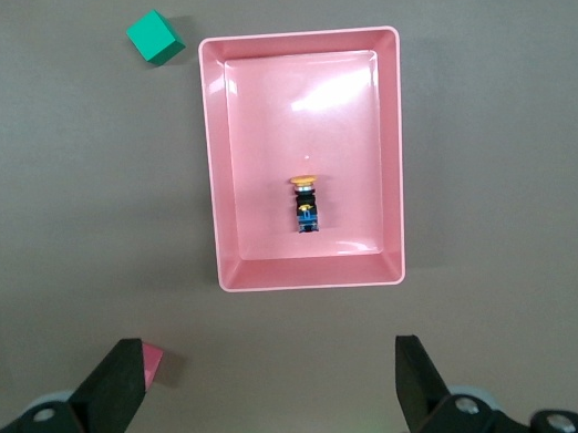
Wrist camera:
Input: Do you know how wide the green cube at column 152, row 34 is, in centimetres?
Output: I'd estimate 5.3 centimetres.
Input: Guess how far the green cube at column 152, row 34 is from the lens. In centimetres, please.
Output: 56.0 centimetres, roughly.
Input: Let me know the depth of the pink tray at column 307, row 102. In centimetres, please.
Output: 61.6 centimetres.
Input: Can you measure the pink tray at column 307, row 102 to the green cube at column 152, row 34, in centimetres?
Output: Close to 22.6 centimetres.
